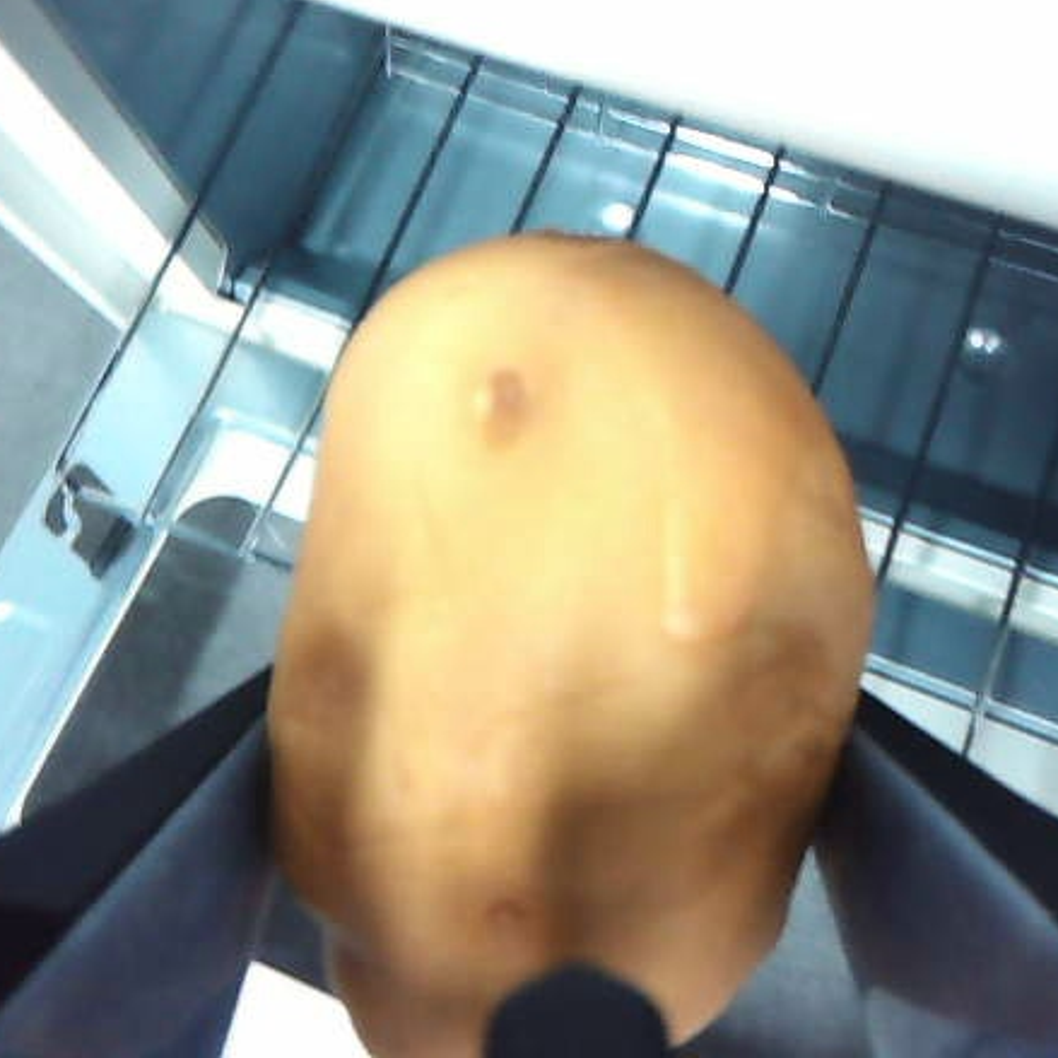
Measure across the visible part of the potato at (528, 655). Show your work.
Physical size: about 5.4 cm
Opposite edges: (288, 609), (851, 717)
Size in the image = sqrt((851 - 288)^2 + (717 - 609)^2) = 573 px
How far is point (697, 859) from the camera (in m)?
0.093
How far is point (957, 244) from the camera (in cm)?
26.7
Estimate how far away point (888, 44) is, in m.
0.085
